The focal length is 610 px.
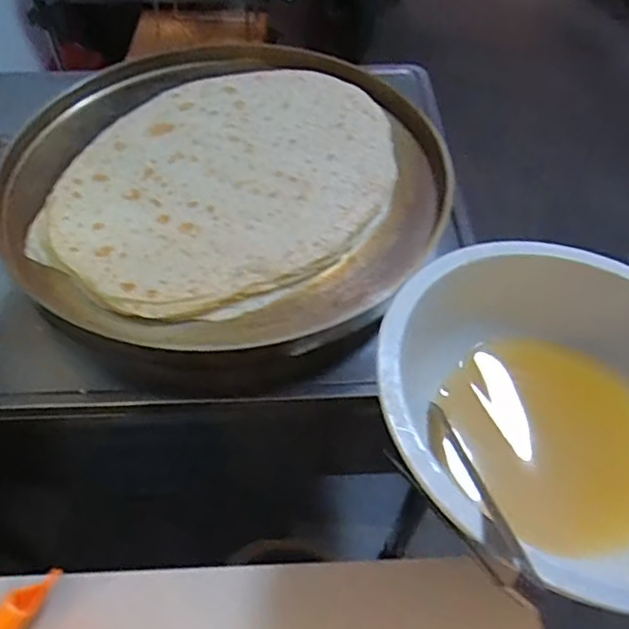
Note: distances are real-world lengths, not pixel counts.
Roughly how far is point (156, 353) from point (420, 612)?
0.350 metres

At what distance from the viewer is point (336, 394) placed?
671mm

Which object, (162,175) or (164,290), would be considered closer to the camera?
(164,290)

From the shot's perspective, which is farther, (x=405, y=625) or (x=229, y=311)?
(x=229, y=311)

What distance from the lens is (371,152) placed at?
84.7cm

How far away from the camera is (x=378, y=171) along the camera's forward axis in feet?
2.708

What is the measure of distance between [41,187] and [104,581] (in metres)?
0.531

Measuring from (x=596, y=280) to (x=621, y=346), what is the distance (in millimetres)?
59

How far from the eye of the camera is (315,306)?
699mm

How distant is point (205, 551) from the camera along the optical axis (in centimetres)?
100.5

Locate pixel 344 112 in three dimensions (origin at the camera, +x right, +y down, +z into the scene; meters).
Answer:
(0.043, -0.291, 0.880)

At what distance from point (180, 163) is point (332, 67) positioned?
293 mm

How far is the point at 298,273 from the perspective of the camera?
2.312 ft

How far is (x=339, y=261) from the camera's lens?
730mm

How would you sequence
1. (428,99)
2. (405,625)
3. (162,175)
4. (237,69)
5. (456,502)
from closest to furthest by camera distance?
(456,502), (405,625), (162,175), (237,69), (428,99)

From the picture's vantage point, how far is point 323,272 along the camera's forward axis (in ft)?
2.355

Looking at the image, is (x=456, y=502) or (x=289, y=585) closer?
(x=456, y=502)

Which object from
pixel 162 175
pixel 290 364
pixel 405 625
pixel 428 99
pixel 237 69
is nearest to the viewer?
pixel 405 625

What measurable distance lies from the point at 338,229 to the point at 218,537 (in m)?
0.560

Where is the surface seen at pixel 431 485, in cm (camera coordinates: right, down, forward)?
(6.4, 9.3, 33.6)

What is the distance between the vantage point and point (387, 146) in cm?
86.3

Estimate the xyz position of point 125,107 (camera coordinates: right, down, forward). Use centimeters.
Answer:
(-26.9, -29.6, 86.9)

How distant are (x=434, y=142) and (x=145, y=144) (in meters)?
0.393
